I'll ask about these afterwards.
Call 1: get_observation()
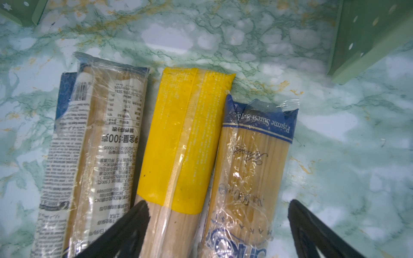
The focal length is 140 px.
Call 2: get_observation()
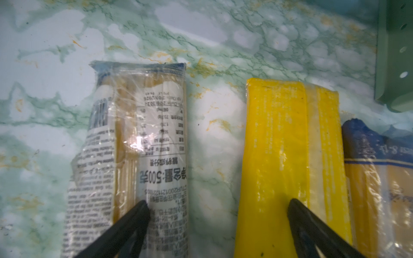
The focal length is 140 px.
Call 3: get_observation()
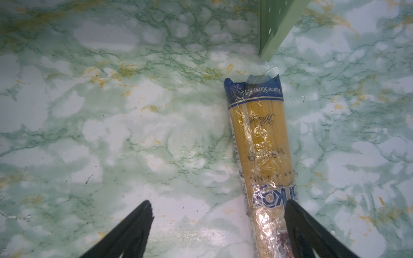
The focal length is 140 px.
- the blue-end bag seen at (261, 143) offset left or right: right: 0.050 m
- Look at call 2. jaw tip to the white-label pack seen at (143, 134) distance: 0.067 m
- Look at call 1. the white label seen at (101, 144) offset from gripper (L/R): left: 0.115 m
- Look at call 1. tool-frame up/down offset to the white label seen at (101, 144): up: 0.006 m
